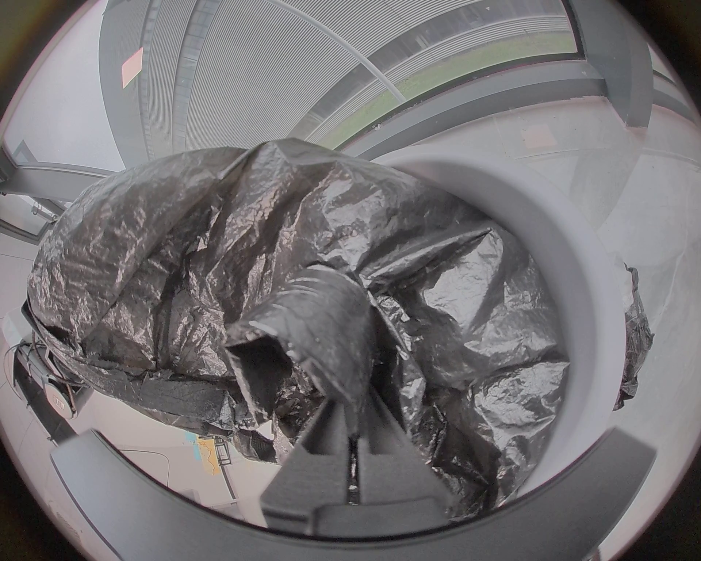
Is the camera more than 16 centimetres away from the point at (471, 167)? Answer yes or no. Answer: no
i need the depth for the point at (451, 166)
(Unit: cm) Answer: 7.7 centimetres
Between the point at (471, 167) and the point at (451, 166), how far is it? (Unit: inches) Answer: 0.4 inches
